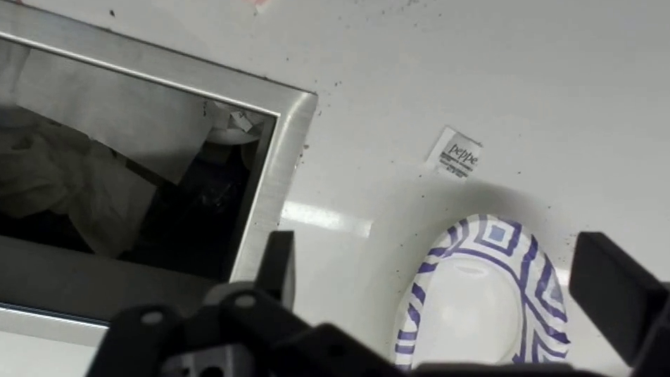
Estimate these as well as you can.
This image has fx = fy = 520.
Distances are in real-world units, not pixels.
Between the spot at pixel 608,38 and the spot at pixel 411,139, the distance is 4.9 inches.
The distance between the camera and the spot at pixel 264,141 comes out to 11.7 inches.
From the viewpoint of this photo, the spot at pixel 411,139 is 11.8 inches away.
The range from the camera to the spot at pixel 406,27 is 10.9 inches.
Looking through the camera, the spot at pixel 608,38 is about 11.5 inches away.
